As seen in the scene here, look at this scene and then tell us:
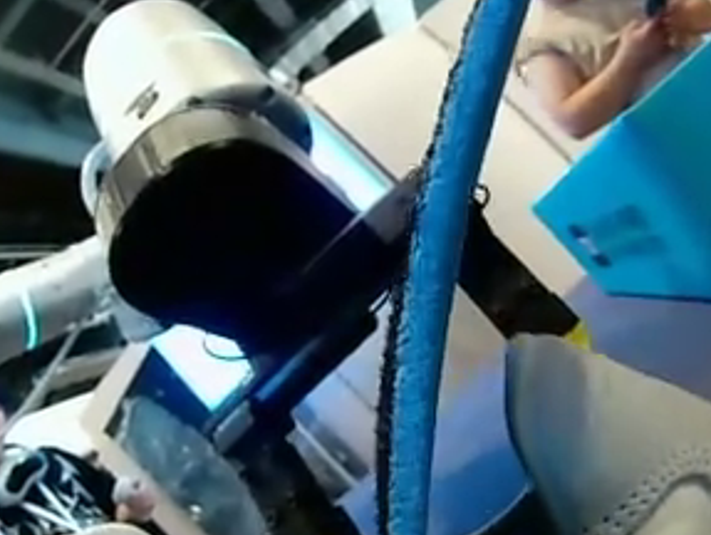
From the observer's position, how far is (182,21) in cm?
27.5

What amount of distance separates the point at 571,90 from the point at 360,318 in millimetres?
1205

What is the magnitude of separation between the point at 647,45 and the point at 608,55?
11.4 centimetres

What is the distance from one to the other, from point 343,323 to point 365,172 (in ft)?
5.790

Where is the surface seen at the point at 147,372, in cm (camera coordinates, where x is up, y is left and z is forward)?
(-50.1, 108.0, 250.1)

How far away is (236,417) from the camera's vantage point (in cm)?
18.8

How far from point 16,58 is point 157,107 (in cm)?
452.4

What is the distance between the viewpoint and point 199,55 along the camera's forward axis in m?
0.243

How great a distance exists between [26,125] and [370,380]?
4.015 meters

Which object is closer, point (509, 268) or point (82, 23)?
point (509, 268)

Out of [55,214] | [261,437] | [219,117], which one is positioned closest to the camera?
[219,117]

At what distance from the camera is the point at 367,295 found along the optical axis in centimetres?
18.4

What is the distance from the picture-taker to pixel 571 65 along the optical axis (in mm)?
1155

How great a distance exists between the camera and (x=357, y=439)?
2162 millimetres

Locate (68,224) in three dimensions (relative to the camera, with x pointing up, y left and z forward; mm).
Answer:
(604, 3137, 5113)

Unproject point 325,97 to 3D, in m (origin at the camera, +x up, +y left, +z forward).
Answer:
(0.687, 0.127, 2.027)

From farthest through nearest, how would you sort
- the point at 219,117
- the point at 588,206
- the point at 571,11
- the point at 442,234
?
the point at 571,11 → the point at 588,206 → the point at 219,117 → the point at 442,234

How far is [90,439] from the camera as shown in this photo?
2566mm

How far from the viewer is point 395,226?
0.175 m

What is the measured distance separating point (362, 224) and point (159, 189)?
0.070 meters

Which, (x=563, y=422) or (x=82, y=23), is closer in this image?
(x=563, y=422)

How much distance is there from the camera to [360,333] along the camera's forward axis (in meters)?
0.188

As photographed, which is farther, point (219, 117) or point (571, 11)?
point (571, 11)
